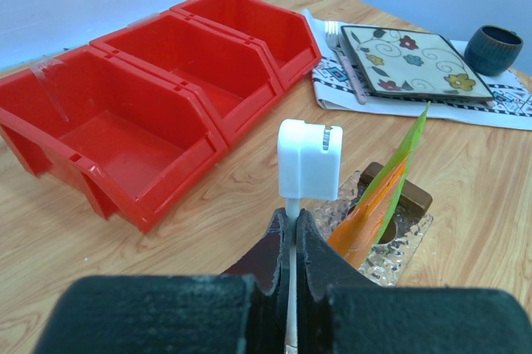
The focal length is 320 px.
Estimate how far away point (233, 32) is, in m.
0.387
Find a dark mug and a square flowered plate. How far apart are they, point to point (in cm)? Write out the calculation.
Dark mug: at (496, 44), depth ~ 54.5 cm
Square flowered plate: at (411, 63), depth ~ 55.1 cm
Difference in the image plane ~ 14.9 cm
Depth difference = 55.1 - 54.5 = 0.6 cm
Straight-line distance = sqrt(difference in the image plane**2 + depth difference**2) = sqrt(14.9**2 + 0.6**2) = 14.9 cm
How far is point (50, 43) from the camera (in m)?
0.457
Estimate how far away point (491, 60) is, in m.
0.563
